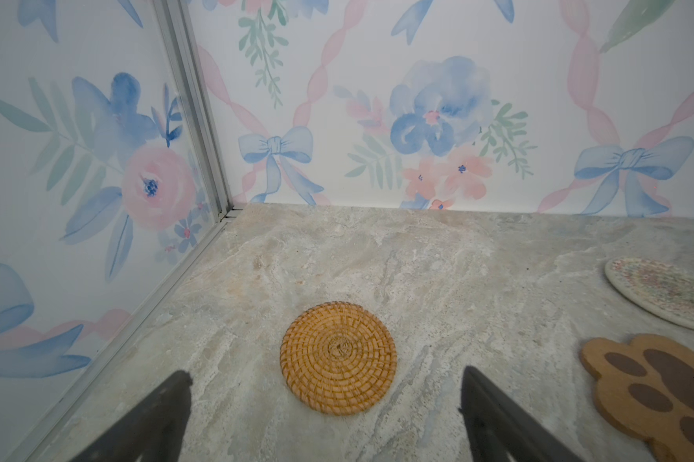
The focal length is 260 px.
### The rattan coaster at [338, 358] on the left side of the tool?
no

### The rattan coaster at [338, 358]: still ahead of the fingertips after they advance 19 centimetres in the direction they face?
no

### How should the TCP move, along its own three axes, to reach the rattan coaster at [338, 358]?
right: 1.5 centimetres, down: 11.4 centimetres, forward: 10.0 centimetres

